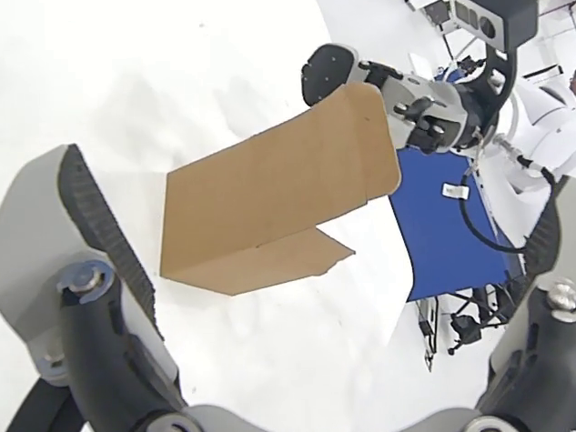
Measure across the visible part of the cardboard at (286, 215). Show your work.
True size ~ 11.0 cm
Endpoints: (248, 139), (316, 274)
Size in pixels = sqrt((316 - 248)**2 + (274 - 139)**2) = 151 px
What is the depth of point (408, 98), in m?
0.36
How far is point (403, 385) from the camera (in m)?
2.69
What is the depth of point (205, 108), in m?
0.40
